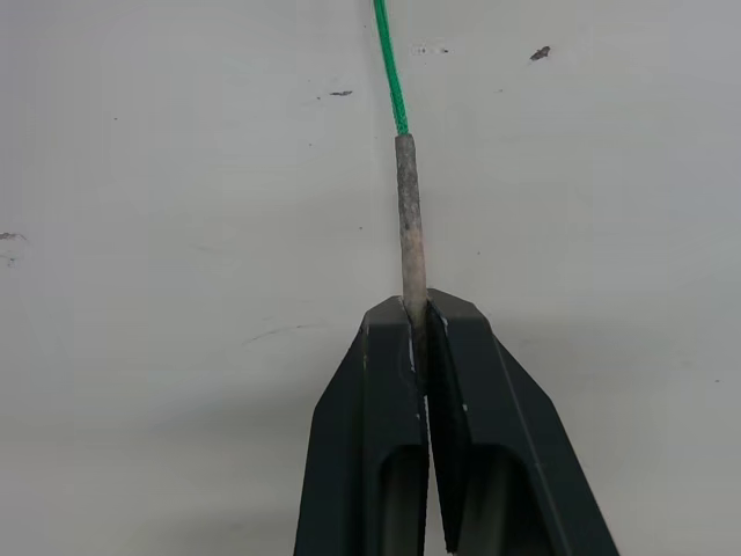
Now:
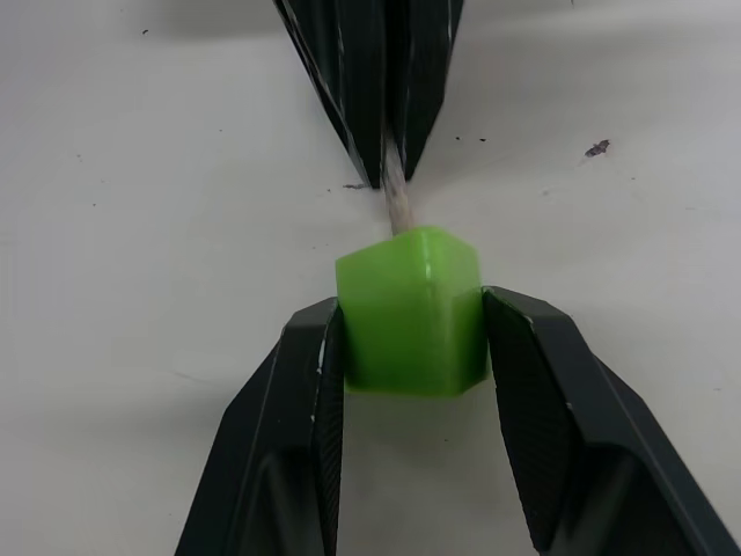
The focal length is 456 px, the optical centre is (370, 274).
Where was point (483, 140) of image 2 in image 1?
[447, 52]
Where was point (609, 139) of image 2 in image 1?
[550, 46]
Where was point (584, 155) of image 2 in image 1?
[529, 59]
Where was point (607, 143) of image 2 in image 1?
[548, 48]
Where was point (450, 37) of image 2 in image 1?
moved
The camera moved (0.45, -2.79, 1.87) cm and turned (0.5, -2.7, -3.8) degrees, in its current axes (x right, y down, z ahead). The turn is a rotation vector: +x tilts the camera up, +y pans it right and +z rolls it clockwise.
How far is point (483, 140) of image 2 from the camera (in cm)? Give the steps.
In image 1: (447, 52)
Lens distortion: small
Corrected for the turn = (447, 52) rotated by (-0.5, 2.7, 3.8) degrees = (483, 61)
Disparity in y = 61 - 140 = -79 px
Pixels from centre = 61 - 274 = -213 px
Depth = (focal length * move down - pixels from centre * move ahead) / disparity = (456 * (-2.79) - (-213) * 1.87) / (-79) = (-1272.24 - (-398.31)) / (-79) = -873.93 / (-79) = 11.1 cm
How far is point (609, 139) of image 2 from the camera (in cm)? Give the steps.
In image 1: (550, 46)
Lens distortion: small
Corrected for the turn = (550, 46) rotated by (-0.5, 2.7, 3.8) degrees = (589, 60)
Disparity in y = 60 - 139 = -79 px
Pixels from centre = 60 - 274 = -214 px
Depth = (focal length * move down - pixels from centre * move ahead) / disparity = (456 * (-2.79) - (-214) * 1.87) / (-79) = (-1272.24 - (-400.18)) / (-79) = -872.06 / (-79) = 11.0 cm
